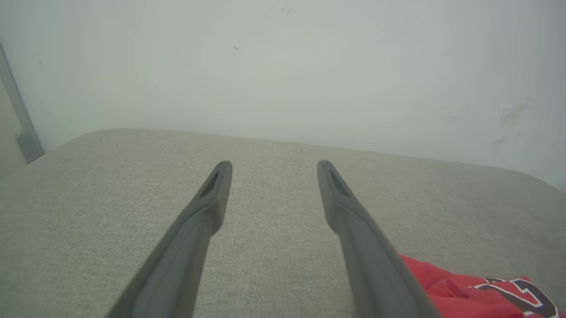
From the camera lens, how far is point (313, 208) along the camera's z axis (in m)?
0.290

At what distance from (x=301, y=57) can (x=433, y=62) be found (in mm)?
345

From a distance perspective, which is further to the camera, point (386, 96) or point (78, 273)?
point (386, 96)

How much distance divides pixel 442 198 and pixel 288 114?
0.403m

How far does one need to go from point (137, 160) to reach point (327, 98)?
1.516 ft

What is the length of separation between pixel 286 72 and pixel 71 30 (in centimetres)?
54.0

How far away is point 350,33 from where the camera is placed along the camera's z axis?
51.9cm

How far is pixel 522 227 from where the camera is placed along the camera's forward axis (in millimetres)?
307

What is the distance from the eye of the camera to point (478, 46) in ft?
1.761

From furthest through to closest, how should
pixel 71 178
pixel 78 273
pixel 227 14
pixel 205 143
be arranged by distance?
1. pixel 227 14
2. pixel 205 143
3. pixel 71 178
4. pixel 78 273

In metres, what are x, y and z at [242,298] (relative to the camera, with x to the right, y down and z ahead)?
(-0.034, 0.129, 0.186)

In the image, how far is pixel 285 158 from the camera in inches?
15.83

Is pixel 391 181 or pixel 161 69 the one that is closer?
pixel 391 181

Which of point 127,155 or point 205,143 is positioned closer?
point 127,155

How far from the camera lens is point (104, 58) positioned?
53.7 cm

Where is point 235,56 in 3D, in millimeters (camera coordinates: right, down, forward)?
(-114, -236, 539)

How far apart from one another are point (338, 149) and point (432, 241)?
0.797 ft

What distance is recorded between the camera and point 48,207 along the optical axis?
24.0cm

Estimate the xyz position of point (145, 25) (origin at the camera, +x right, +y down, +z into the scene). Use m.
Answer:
(-0.323, -0.298, 0.503)

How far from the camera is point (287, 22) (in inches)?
19.95

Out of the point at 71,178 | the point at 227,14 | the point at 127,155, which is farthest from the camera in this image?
the point at 227,14

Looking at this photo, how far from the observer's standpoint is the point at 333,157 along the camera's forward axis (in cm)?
42.7

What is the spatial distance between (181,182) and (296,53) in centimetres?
41.1
